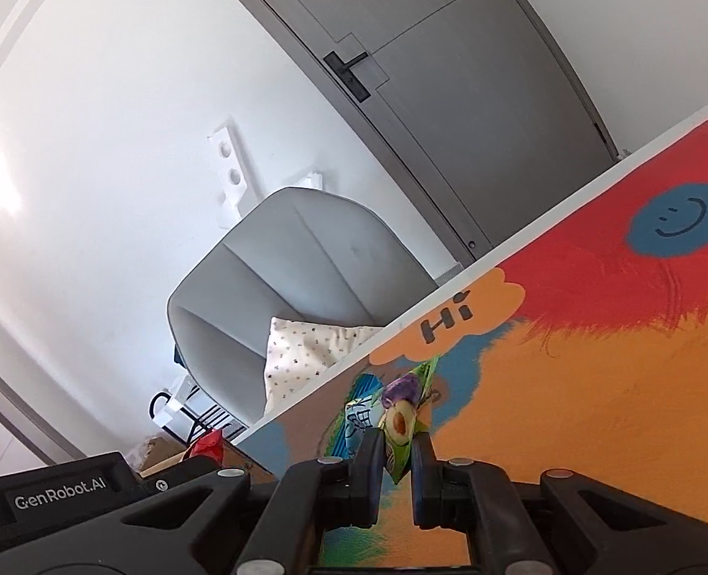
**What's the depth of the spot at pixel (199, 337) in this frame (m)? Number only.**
0.809

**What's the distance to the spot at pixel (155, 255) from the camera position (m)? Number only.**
1.934

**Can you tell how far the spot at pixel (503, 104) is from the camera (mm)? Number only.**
1619

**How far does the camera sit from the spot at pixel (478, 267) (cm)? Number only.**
42.7

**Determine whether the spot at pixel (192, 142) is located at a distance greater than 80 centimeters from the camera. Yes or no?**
yes

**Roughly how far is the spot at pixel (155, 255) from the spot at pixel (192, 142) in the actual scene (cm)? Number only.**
53.6

